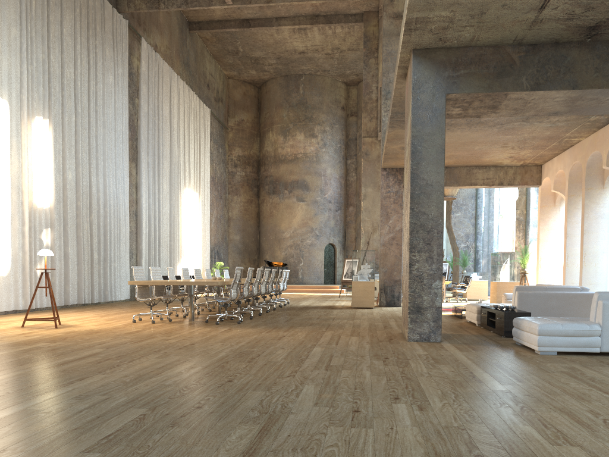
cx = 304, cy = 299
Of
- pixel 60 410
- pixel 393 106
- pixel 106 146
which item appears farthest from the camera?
pixel 106 146

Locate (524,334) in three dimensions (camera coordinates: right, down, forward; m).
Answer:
(2.69, 0.43, 6.41)

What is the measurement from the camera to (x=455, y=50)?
22.3 feet

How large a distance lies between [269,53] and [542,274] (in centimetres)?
1777

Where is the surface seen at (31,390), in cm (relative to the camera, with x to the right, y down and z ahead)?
(-207, 69, 396)

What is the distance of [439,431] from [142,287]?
7632 mm

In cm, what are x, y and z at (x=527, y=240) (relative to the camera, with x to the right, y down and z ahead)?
(1036, -272, 2432)

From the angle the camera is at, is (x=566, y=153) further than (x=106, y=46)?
No

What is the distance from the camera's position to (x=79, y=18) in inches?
533

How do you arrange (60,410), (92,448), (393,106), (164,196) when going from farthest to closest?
(164,196) > (393,106) > (60,410) > (92,448)

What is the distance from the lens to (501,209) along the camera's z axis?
40833 mm

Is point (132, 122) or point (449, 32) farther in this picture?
point (132, 122)

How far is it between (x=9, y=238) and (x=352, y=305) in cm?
813

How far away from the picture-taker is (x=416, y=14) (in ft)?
19.5

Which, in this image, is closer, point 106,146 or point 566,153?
point 566,153

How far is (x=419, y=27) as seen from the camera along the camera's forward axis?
246 inches

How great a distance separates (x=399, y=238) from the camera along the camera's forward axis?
14.5 meters

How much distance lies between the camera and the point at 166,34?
19.8 m

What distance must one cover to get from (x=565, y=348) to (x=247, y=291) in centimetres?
625

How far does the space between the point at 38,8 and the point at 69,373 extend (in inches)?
429

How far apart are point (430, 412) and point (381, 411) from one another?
31 centimetres

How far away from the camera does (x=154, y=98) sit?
18.3 meters

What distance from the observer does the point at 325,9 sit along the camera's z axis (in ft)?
69.2
